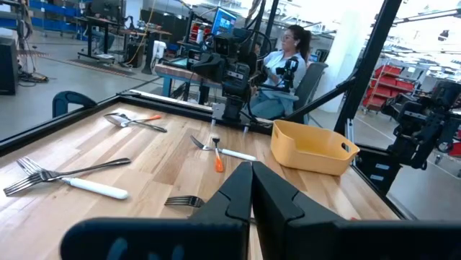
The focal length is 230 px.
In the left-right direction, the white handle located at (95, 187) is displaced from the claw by 21.5 cm to the left.
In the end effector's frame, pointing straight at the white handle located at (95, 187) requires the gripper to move down.
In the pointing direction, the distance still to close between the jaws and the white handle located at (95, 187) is 20.0 cm.
